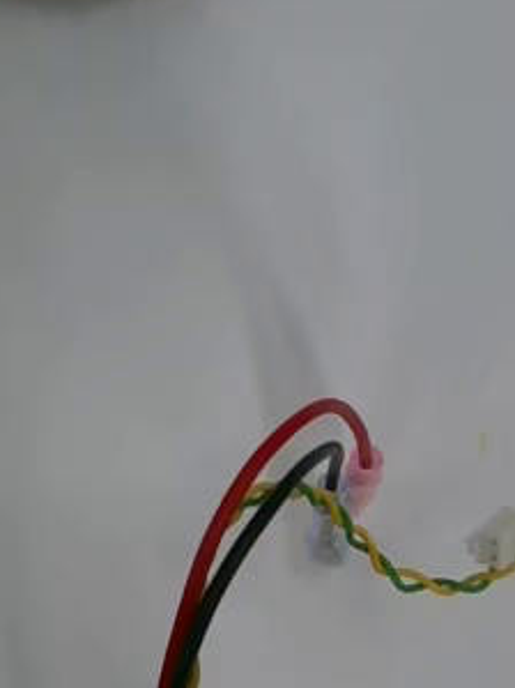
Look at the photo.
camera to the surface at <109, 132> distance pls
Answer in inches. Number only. 6.1
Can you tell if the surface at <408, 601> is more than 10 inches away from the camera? No
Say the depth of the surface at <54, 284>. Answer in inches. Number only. 6.2
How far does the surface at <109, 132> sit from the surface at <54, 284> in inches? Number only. 1.1
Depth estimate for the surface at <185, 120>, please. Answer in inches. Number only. 6.1
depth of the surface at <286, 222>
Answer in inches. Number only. 6.3
